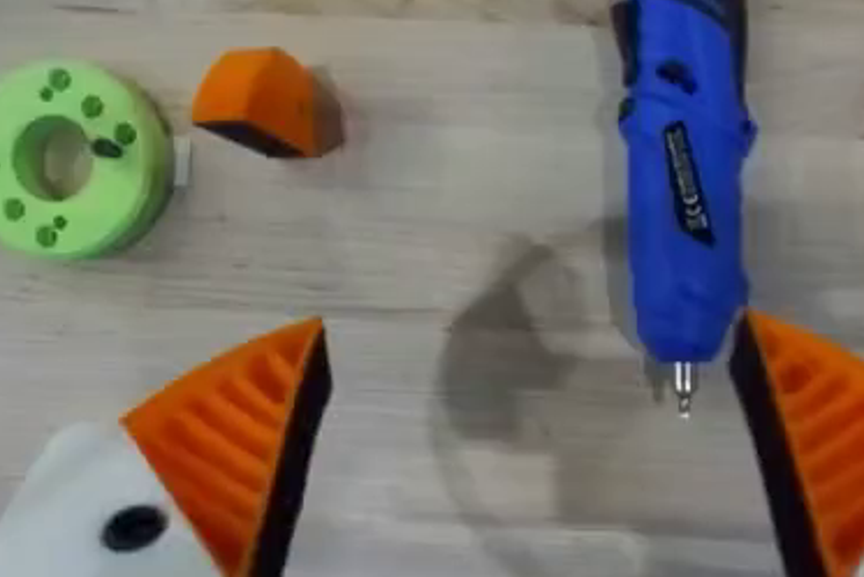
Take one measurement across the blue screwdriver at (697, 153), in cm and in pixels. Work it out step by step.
True size ≈ 5.0 cm
Endpoints: (628, 159), (751, 150)
Apparent size = √((751 − 628)² + (159 − 150)²) = 123 px
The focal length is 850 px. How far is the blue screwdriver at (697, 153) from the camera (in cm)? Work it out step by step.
Depth = focal length × true size ÷ apparent size = 850 × 5.0 ÷ 123 = 34.6 cm
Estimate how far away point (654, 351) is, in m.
0.35
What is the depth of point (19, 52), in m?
0.39
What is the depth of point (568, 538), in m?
0.38
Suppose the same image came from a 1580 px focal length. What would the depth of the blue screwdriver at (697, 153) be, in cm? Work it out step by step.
Depth = focal length × true size ÷ apparent size = 1580 × 5.0 ÷ 123 = 64.2 cm
